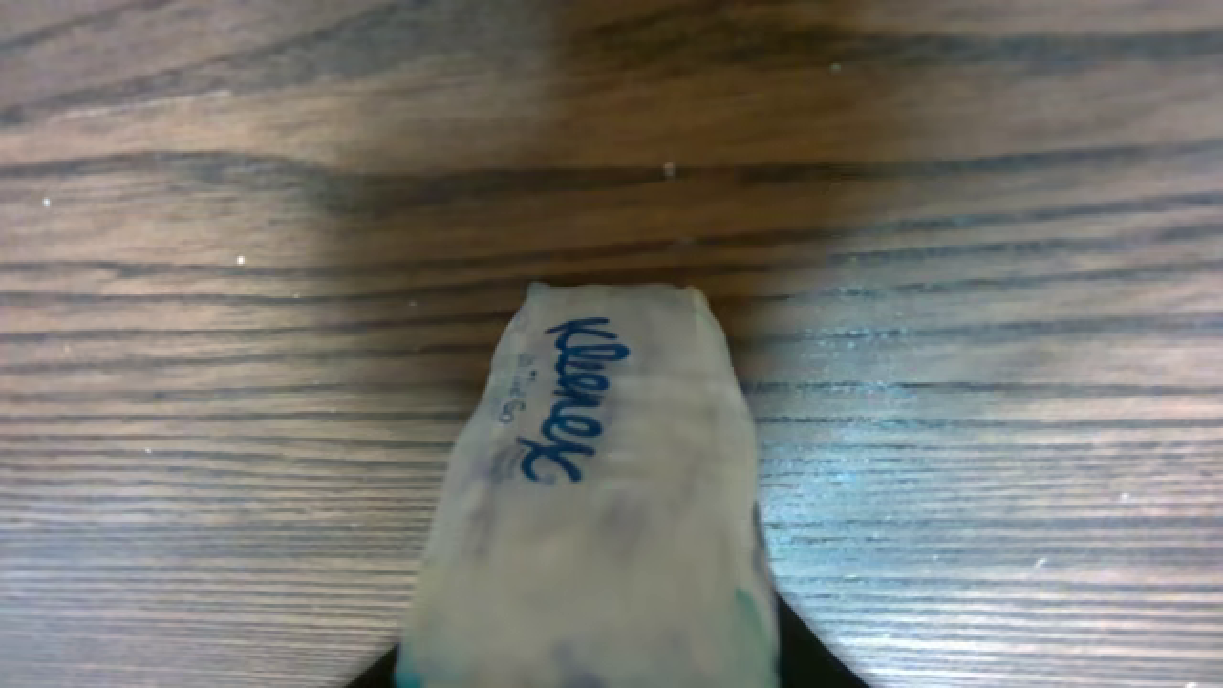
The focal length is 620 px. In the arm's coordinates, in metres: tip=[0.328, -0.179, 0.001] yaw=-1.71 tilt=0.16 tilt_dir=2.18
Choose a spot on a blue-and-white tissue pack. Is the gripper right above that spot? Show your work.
Blue-and-white tissue pack: at (597, 583)
Where the gripper would land: (613, 521)
Offset right in the picture: about 0.003 m
Offset up in the picture: about 0.032 m, after correcting for the viewing angle (in raw pixels, the point is below the landing spot)
Picture right, in the arm's axes = (cos(yaw), sin(yaw)) = (cos(-1.71), sin(-1.71)) = (-0.139, -0.990)
Picture up, in the arm's axes = (-sin(yaw), cos(yaw)) = (0.990, -0.139)
Move = offset right * picture right + offset up * picture up = 0.003 * (-0.139, -0.990) + 0.032 * (0.990, -0.139) = (0.031, -0.007) m
New position = tip + move = (0.328, -0.179) + (0.031, -0.007) = (0.359, -0.186) m
Length of the move = sqrt(0.031^2 + (-0.007)^2) = 0.032 m
Lined up (within 0.02 m)? 0.032 >= 0.02, so no
